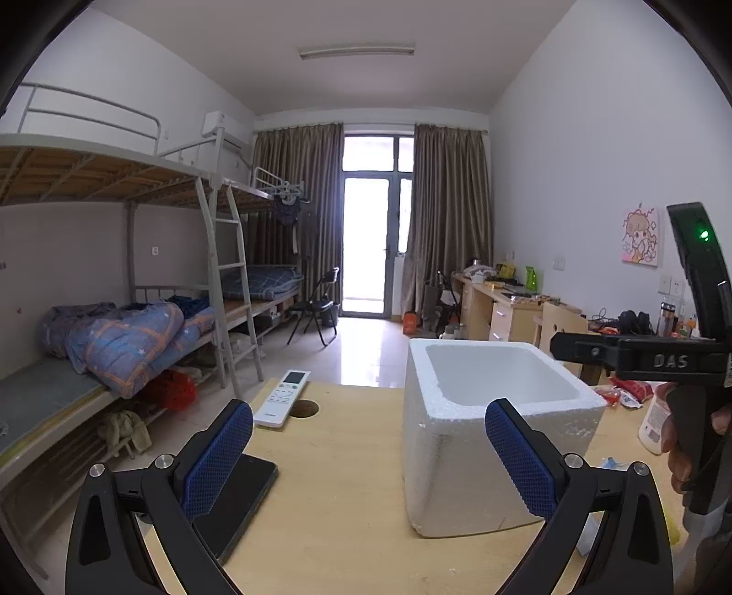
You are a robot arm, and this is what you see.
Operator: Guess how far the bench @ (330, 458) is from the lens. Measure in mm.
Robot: 346 millimeters.
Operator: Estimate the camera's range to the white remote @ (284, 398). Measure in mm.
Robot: 449 millimeters.
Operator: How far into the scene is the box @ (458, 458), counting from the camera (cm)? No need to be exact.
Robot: 19 centimeters.
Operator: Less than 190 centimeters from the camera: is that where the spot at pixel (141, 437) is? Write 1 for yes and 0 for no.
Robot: 1
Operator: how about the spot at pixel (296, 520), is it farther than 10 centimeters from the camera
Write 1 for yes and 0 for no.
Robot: 1
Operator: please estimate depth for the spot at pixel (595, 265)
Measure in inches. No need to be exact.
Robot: 53 inches.
